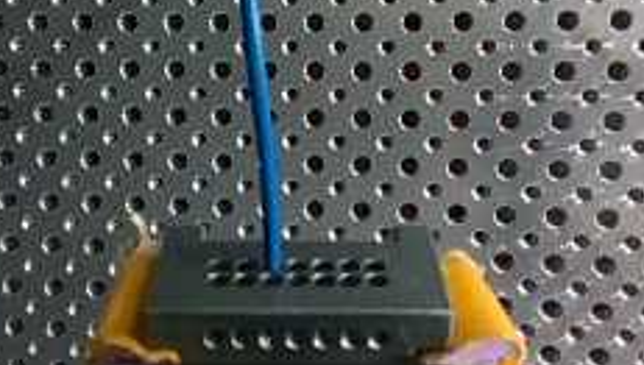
Operator: How far from the camera would you say the spot at column 581, row 332 is?
Robot: 0.365 meters
Operator: What is the depth value of the spot at column 553, row 40?
Robot: 0.339 meters
Operator: Estimate how far the spot at column 553, row 40 lies from the spot at column 71, row 288 in the physical scene.
Robot: 0.236 meters
Operator: How much distance lies between the spot at column 165, row 43 and the spot at column 34, row 84, point to point?
Robot: 0.063 meters
